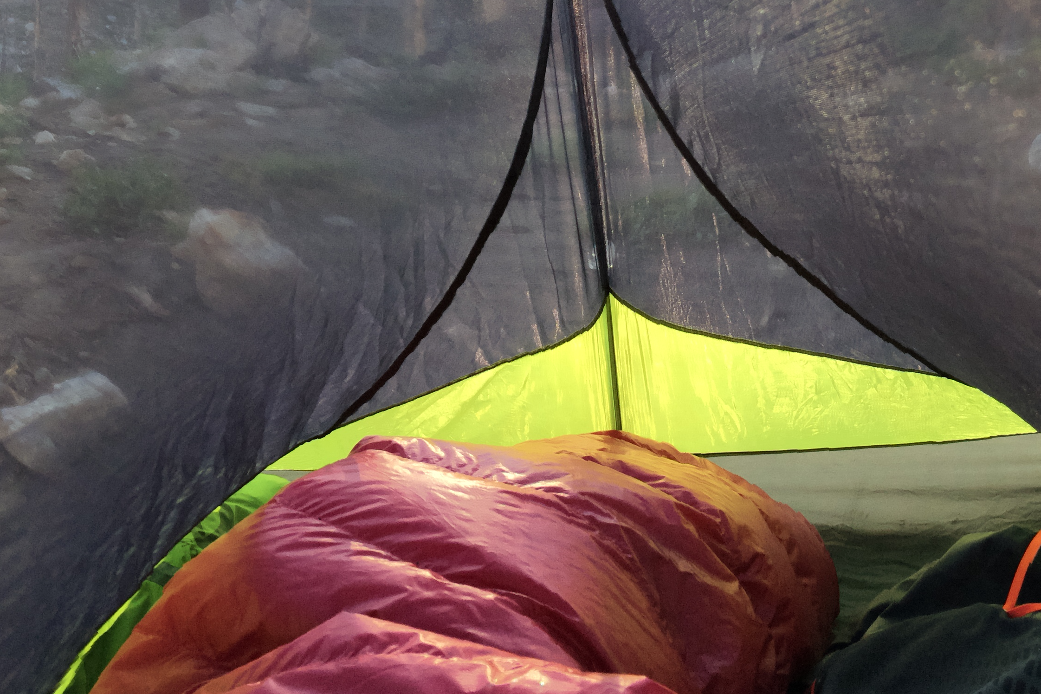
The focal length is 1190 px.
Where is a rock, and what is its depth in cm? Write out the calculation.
Position in the image: (236, 262)
Edges: (189, 229), (285, 293)
Size in the image = √((285 − 189)² + (293 − 229)²) = 115 px
Actual size ≈ 42.0 cm
Depth = focal length × actual size / size in the image = 1190 × 42.0 / 115 = 434.6 cm
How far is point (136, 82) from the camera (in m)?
3.915
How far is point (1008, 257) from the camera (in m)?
4.129
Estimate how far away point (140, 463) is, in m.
4.102
